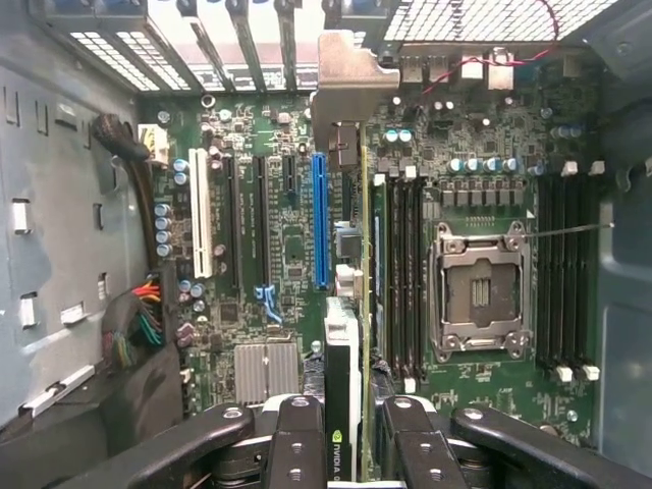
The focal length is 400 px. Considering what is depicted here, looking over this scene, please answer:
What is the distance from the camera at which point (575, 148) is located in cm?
28.8

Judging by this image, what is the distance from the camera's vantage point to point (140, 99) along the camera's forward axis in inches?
10.52

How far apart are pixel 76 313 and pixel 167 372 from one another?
0.224 ft

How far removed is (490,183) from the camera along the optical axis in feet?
0.946

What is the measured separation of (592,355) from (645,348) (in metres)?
0.041

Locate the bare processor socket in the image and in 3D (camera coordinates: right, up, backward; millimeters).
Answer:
[481, 291], at (114, -31, -293)

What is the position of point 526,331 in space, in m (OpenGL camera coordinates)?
(0.150, -0.061, -0.296)

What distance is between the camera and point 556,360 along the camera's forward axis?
0.963 ft

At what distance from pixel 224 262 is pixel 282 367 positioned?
86 mm

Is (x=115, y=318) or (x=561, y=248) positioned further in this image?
(x=561, y=248)

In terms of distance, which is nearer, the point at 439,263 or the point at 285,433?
the point at 285,433

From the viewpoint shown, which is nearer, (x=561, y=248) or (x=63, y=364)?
(x=63, y=364)

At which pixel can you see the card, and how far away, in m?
(341,357), 0.124 m

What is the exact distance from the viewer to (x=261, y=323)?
11.31 inches

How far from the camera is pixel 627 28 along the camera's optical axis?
21.2cm

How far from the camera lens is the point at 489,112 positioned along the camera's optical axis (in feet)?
0.935

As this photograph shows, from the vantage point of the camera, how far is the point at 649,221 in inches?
10.13

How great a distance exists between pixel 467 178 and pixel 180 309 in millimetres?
224

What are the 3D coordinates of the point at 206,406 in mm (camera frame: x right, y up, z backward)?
(-86, -114, -289)
